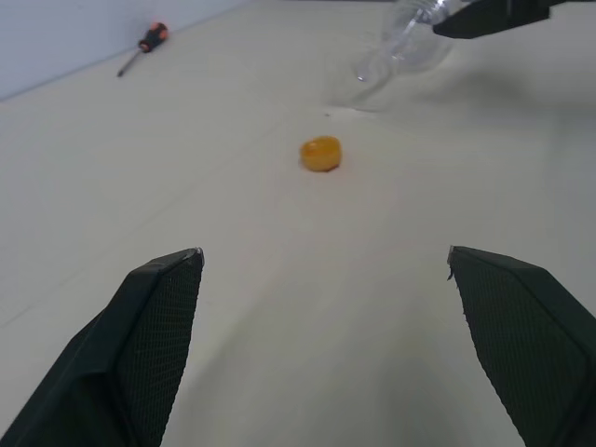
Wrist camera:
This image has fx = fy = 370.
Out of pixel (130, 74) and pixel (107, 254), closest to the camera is pixel (107, 254).
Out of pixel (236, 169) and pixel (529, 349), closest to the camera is pixel (529, 349).
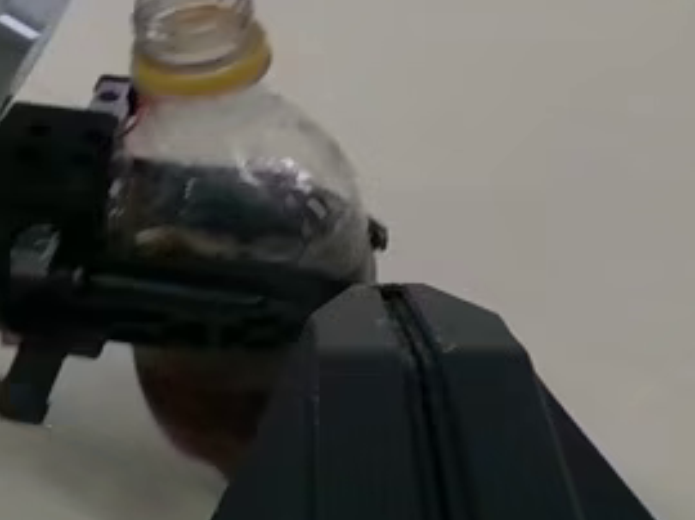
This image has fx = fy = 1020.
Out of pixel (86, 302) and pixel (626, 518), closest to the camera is pixel (626, 518).
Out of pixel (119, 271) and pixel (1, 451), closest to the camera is pixel (119, 271).
